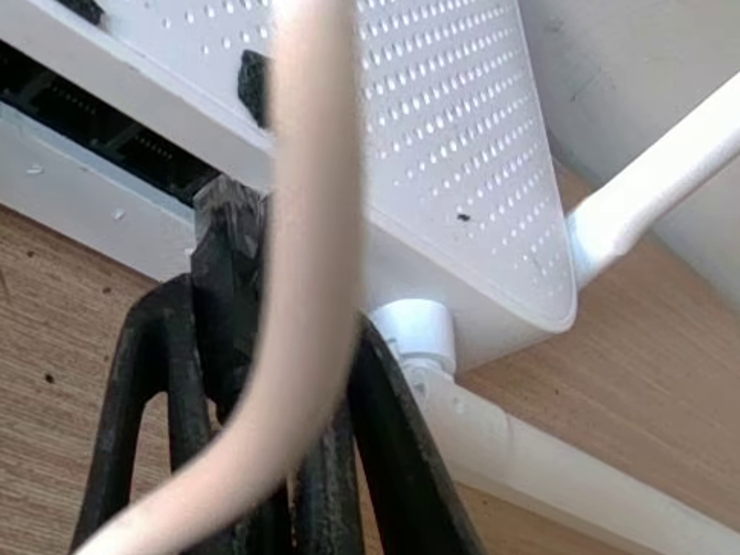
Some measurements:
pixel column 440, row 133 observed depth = 0.19m
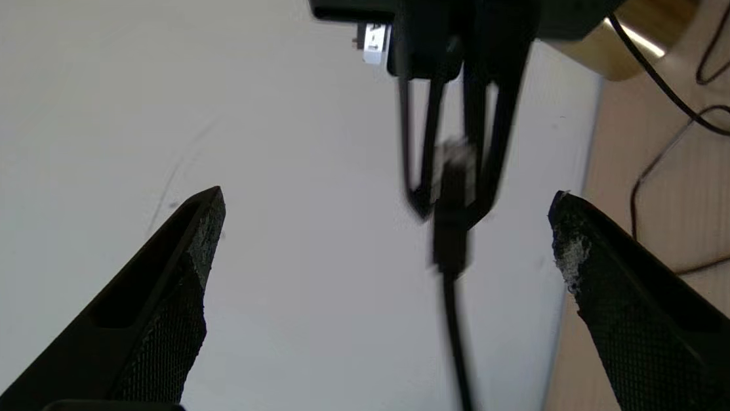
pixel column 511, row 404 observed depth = 0.38m
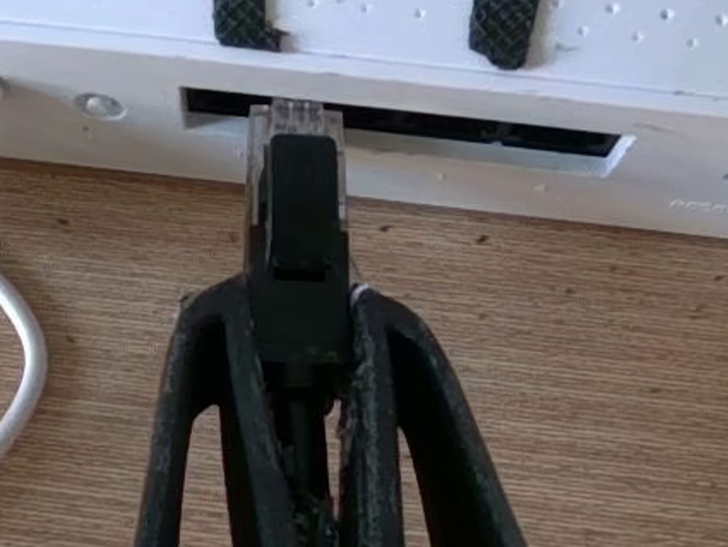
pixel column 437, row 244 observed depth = 0.17m
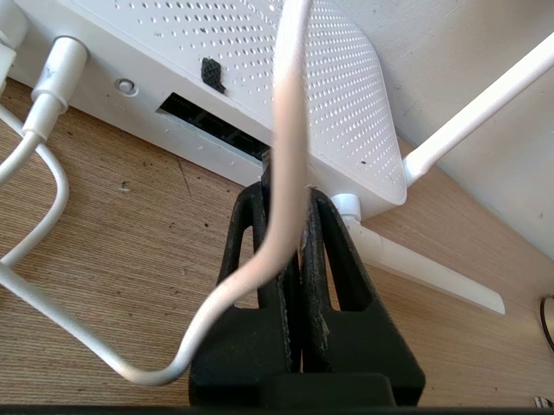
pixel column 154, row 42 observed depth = 0.11m
